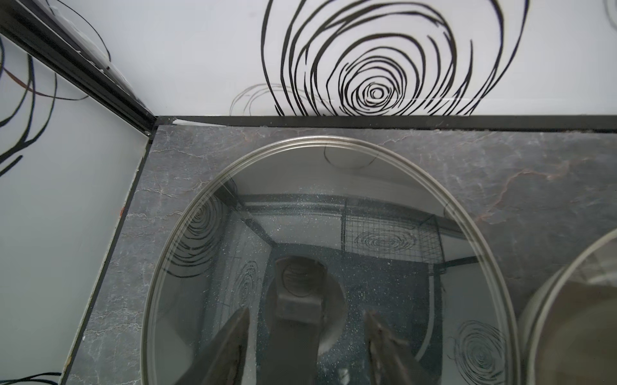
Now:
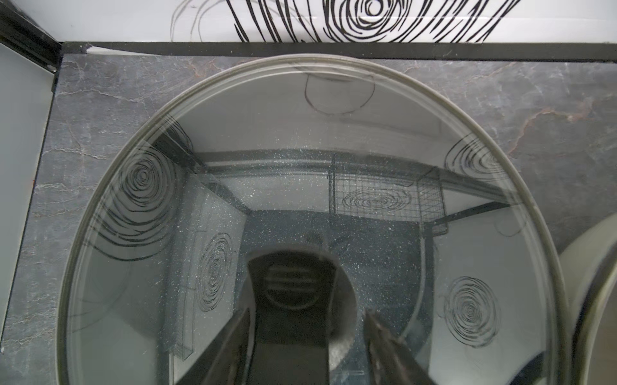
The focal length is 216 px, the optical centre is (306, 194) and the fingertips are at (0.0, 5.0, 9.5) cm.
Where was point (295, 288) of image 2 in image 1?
[302, 281]
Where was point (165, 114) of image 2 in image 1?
[225, 173]
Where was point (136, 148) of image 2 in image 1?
[204, 196]
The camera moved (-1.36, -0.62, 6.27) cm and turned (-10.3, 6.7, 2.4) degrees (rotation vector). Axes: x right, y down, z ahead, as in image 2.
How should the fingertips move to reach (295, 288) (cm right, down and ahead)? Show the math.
Same point in image 1: (302, 281)
Lens distortion: small
Without the rotation = (302, 281) rotated by (10.3, -6.7, -2.4) degrees = (280, 240)
Parallax in y = 240 − 288 = -48 px
Pixels from centre = 240 − 194 = 46 px
Depth = (focal length × move down − pixels from centre × move ahead) / parallax = (216 × (-0.62) − 46 × 6.27) / (-48) = (-133.92 − 288.42) / (-48) = -422.34 / (-48) = 8.8 cm
Right of the camera ≈ -0.4 cm
Down from the camera ≈ 3.6 cm
Offset = (right, down, depth) − fingertips = (-0.4, 3.6, 8.8) − (0.0, 5.0, 9.5) = (-0.4, -1.4, -0.7) cm
Is that point where the fingertips would close? maybe
